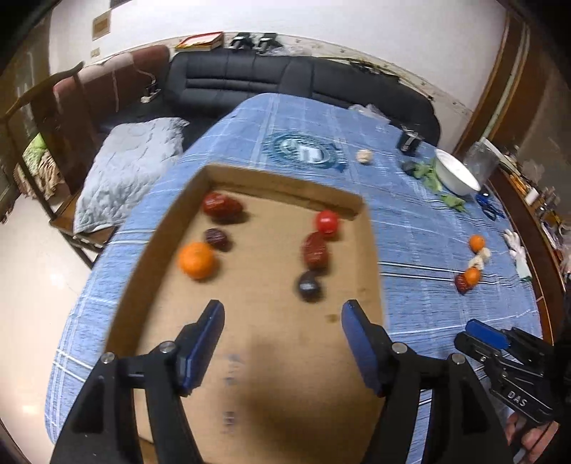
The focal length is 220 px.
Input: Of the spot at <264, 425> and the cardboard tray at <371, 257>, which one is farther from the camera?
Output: cardboard tray at <371, 257>
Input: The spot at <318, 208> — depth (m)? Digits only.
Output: 0.263
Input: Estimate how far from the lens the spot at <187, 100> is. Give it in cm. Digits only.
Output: 104.4
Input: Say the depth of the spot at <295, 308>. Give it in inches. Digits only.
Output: 7.4
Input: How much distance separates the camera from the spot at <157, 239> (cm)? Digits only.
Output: 17.4
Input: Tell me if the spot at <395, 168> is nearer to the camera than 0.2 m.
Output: No
